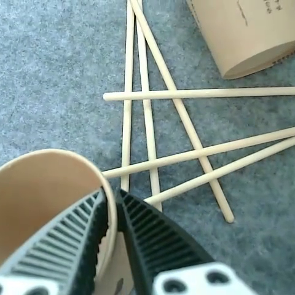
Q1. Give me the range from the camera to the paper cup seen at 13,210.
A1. approximately 137 mm

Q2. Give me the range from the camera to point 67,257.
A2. approximately 85 mm

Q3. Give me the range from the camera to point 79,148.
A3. approximately 167 mm

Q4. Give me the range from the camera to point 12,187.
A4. approximately 135 mm

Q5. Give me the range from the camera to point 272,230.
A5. approximately 163 mm

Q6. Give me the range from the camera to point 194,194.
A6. approximately 162 mm

